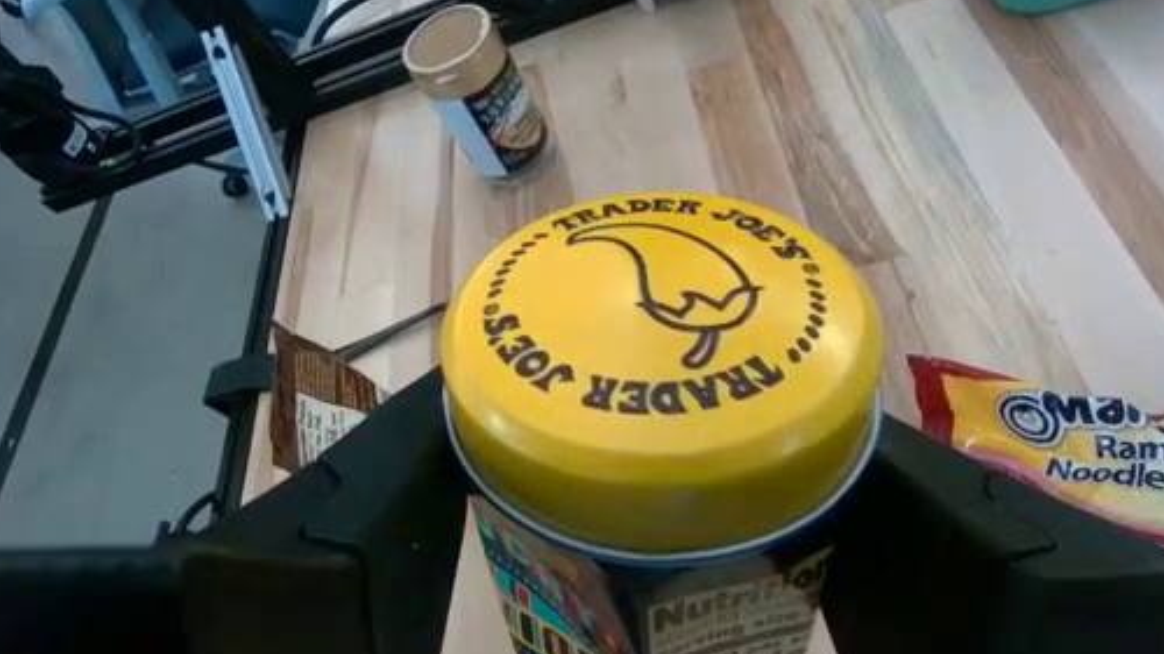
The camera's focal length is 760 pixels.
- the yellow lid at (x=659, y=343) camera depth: 8 centimeters.
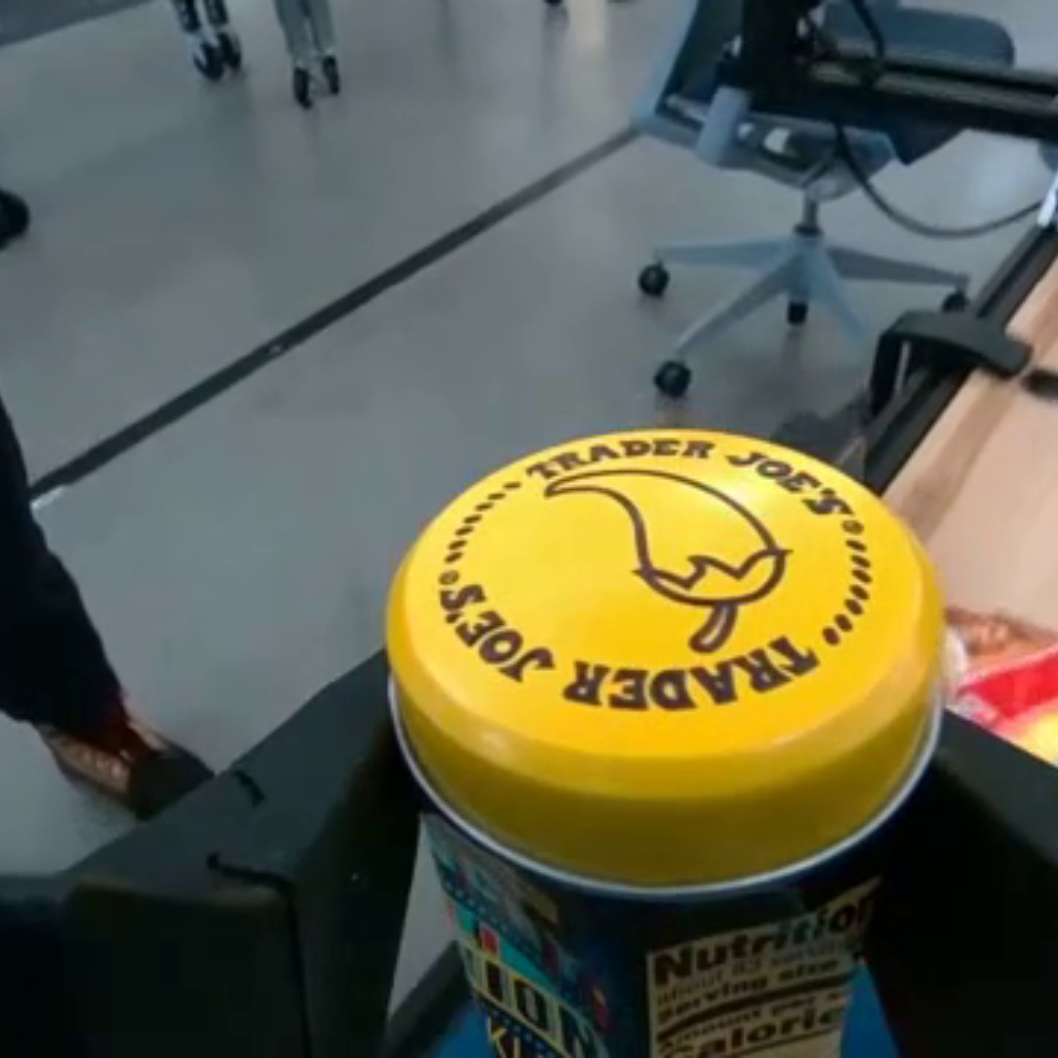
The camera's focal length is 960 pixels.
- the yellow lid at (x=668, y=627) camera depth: 7 centimeters.
